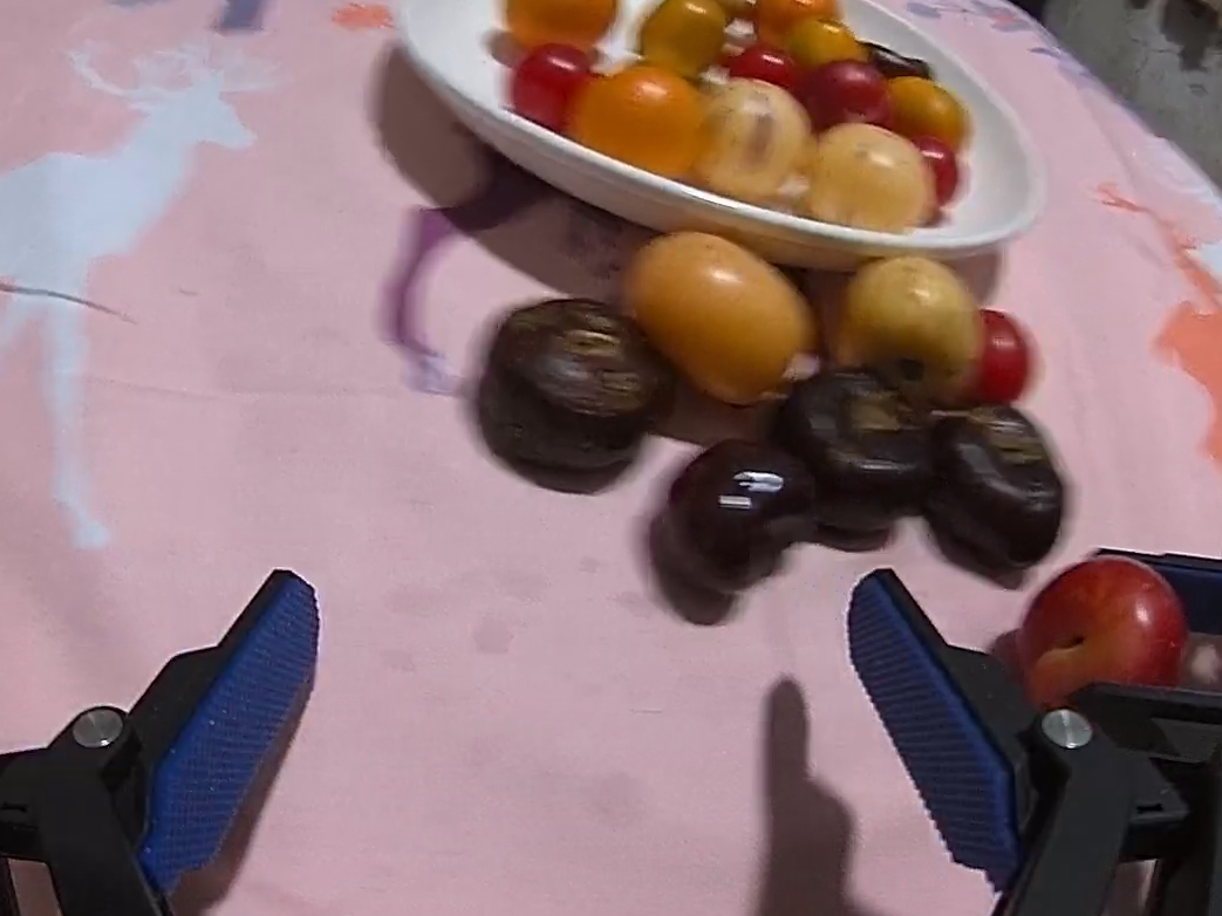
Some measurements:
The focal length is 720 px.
1. Is the small brownish-yellow fruit located at x=711, y=306 too wide to be grasped by fingers that can open only to 8 cm? Answer in JSON.
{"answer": false}
2. In the camera image, is the small brownish-yellow fruit located at x=711, y=306 up or down from the red cherry tomato located at x=548, y=77? Answer in JSON.
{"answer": "down"}
